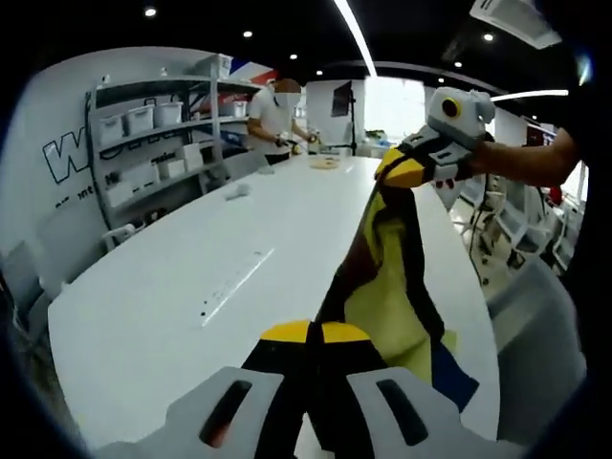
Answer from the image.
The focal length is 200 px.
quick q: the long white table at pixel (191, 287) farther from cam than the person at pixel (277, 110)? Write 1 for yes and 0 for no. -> 0
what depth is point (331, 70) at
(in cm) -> 428.6 cm
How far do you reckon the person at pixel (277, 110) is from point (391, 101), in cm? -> 444.3 cm
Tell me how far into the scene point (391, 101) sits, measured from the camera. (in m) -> 4.267 m
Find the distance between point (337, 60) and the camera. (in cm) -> 366.1 cm
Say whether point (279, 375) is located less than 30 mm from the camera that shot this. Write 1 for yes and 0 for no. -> 0
